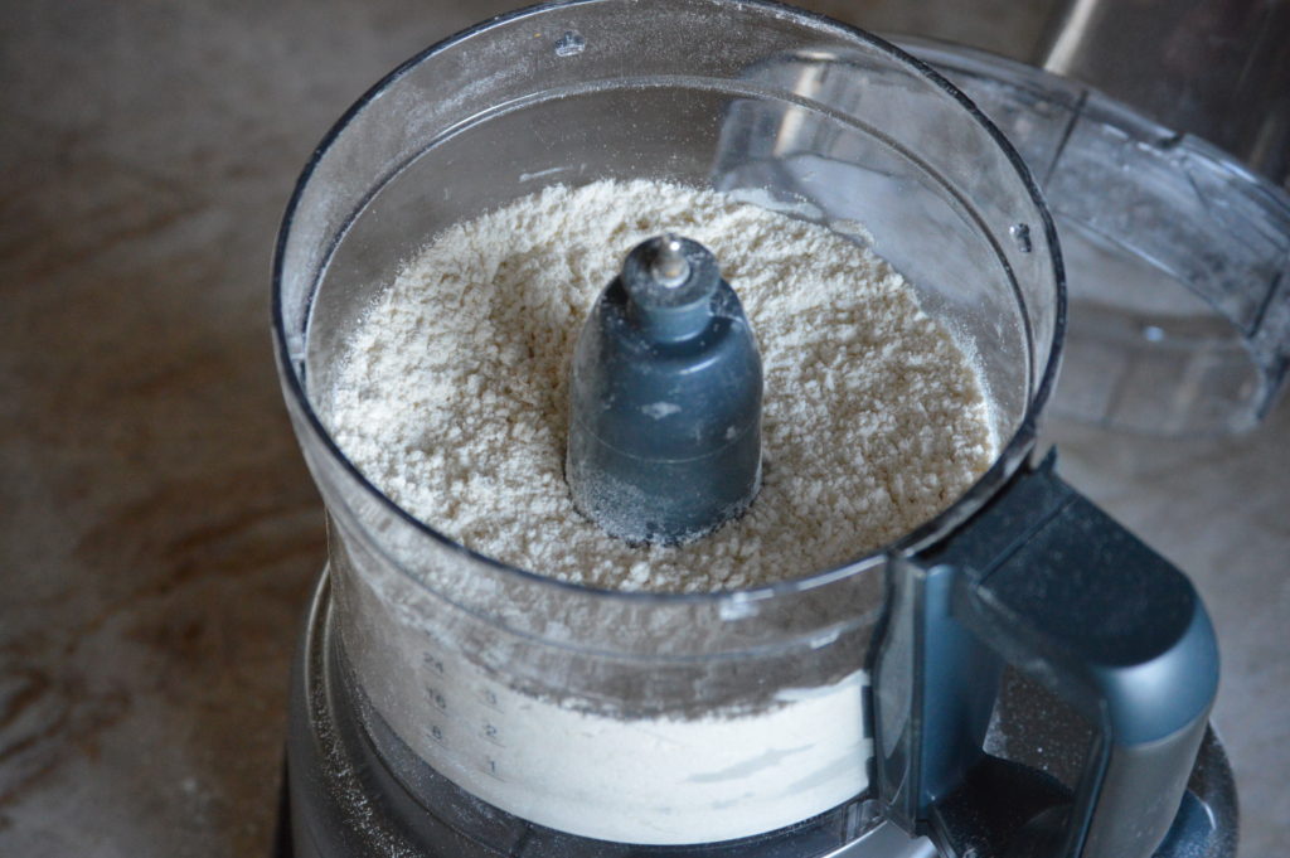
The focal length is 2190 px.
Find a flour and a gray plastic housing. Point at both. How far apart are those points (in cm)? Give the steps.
Flour: pixel (513, 500), depth ≈ 54.8 cm
Gray plastic housing: pixel (665, 405), depth ≈ 51.7 cm
Offset in the image plane ≈ 4.5 cm
Depth offset = 54.8 - 51.7 = 3.1 cm
Distance = √(offset in the image plane² + depth offset²) = √(4.5² + 3.1²) = 5.5 cm
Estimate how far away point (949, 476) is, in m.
0.544
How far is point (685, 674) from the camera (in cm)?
50.9
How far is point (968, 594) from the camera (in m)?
0.478
